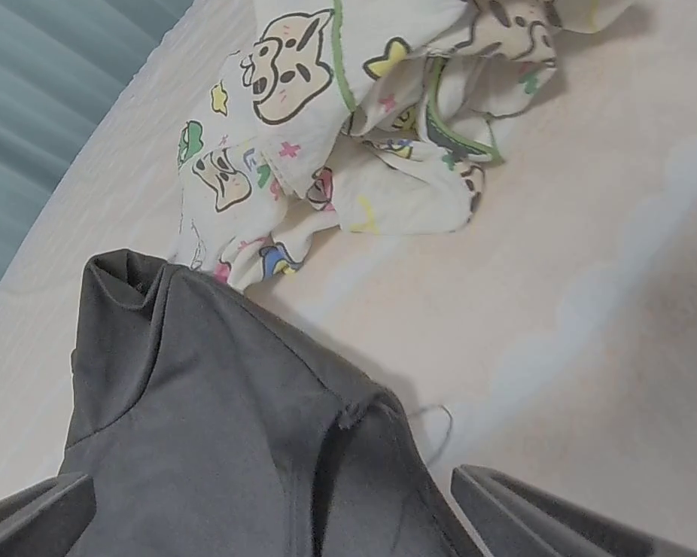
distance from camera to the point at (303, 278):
186 mm
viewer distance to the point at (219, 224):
193 mm
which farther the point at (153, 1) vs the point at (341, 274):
the point at (153, 1)
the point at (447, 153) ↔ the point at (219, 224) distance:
116 mm
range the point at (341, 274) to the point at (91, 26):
1435 mm
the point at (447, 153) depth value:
149 mm
